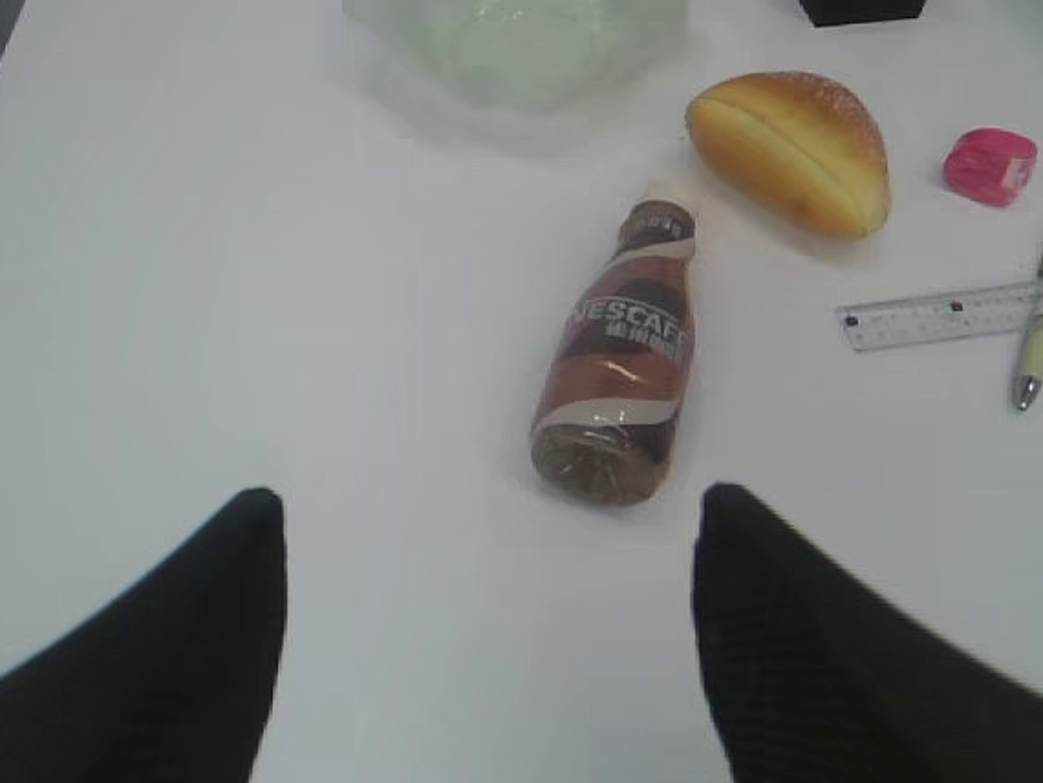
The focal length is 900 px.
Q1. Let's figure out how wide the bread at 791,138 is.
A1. Edge to edge, the bread at 791,138 spans 6.9cm.

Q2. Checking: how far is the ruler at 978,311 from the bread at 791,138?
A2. distance from the ruler at 978,311 to the bread at 791,138 is roughly 12.4cm

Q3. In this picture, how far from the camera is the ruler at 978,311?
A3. Looking through the camera, the ruler at 978,311 is about 44.3cm away.

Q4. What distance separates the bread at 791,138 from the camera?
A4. The camera sees the bread at 791,138 at a depth of 44.9cm.

